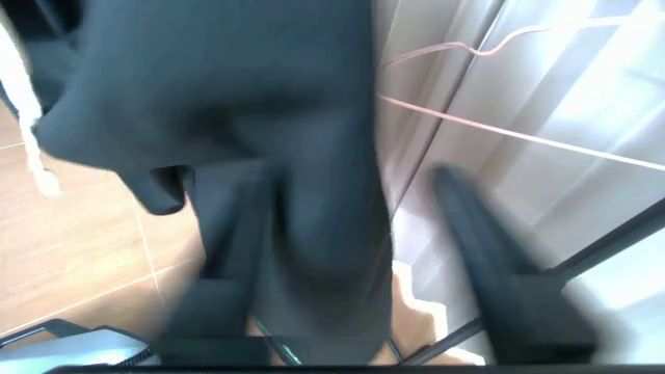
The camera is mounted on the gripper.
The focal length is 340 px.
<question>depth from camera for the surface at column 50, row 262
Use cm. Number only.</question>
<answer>109.0</answer>
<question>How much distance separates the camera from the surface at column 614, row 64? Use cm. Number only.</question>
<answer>45.7</answer>
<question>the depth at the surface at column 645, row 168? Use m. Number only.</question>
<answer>0.476</answer>
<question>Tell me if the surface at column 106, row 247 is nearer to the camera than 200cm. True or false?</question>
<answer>true</answer>
